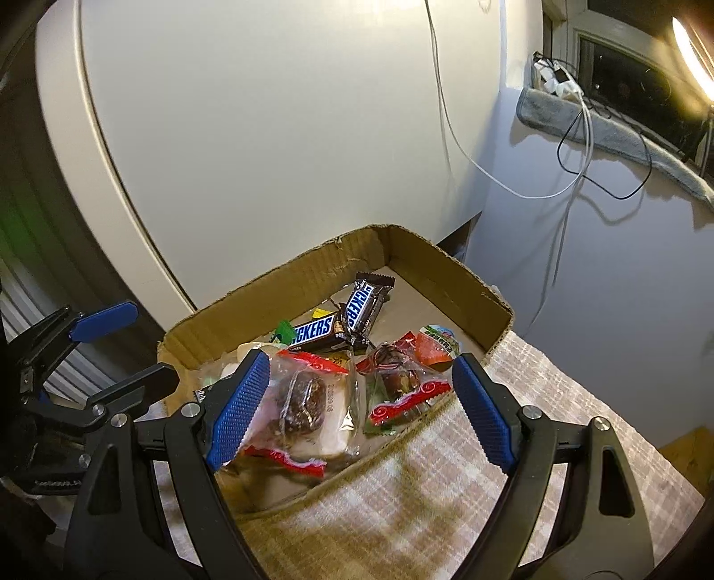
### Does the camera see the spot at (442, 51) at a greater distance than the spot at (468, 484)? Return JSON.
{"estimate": true}

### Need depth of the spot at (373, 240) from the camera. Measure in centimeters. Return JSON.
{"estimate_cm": 28.7}

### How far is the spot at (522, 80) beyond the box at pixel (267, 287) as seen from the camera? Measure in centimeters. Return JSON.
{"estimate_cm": 17.4}

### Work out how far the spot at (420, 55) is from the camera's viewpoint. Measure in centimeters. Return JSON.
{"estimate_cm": 25.9}

